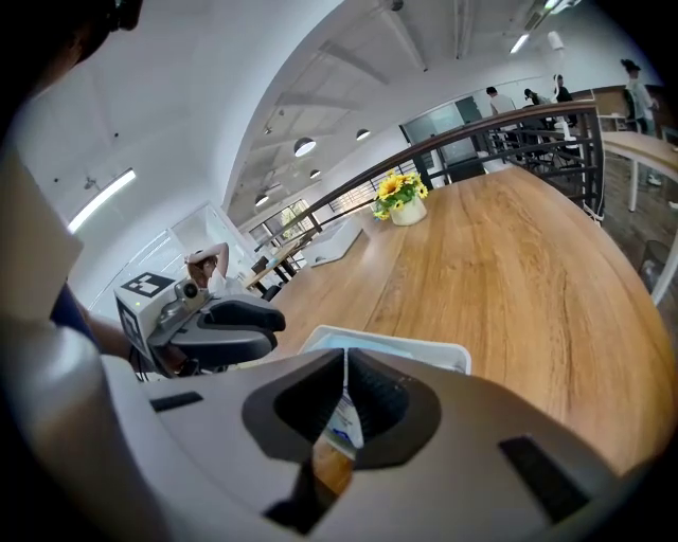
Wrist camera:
Check which of the spot at (283, 163) and the spot at (254, 274) is farther from the camera. The spot at (283, 163)
Based on this photo, what's the distance between the spot at (229, 168) and the spot at (385, 327)? Measure in m. 2.80 meters
Could you estimate how far the spot at (229, 168) is from the camera? Measure in m. 1.79 meters
Which of the spot at (226, 192) and the spot at (286, 147) is the camera farther from? The spot at (286, 147)
Which one is farther, camera-wise: the spot at (385, 327) or the spot at (333, 295)? The spot at (333, 295)
